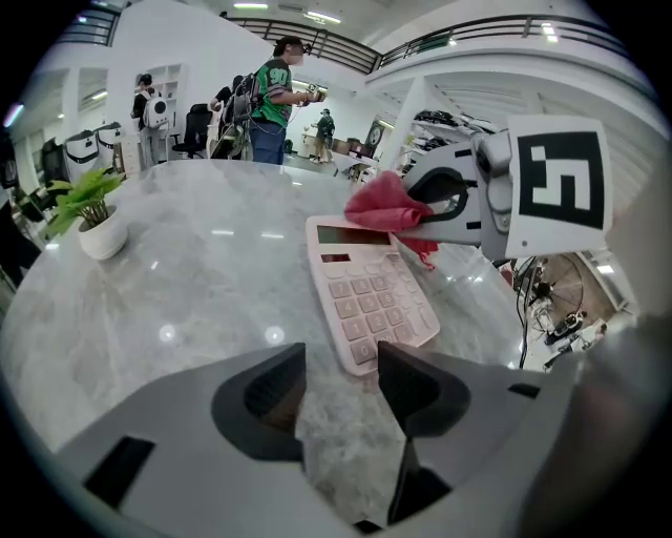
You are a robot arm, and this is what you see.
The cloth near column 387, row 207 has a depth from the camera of 15 centimeters.
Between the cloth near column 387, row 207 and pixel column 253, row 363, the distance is 16 centimeters.
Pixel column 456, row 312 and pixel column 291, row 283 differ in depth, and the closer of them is pixel column 291, row 283.
